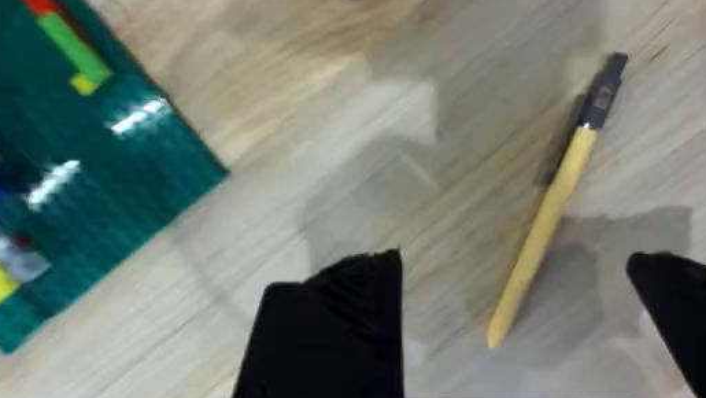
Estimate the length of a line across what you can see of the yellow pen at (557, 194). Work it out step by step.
True span ≈ 14.4 cm
Edge pixels: (494, 346), (617, 54)
Span in pixels = √((617 - 494)² + (346 - 54)²) = 317 px
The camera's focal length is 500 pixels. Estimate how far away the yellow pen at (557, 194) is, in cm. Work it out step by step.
Depth = focal length × true span / span in pixels = 500 × 14.4 / 317 = 22.7 cm
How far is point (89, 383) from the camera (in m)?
0.268
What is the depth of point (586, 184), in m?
0.233
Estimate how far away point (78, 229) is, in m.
0.245
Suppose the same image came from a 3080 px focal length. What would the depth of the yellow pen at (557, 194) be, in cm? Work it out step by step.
Depth = focal length × true span / span in pixels = 3080 × 14.4 / 317 = 139.9 cm
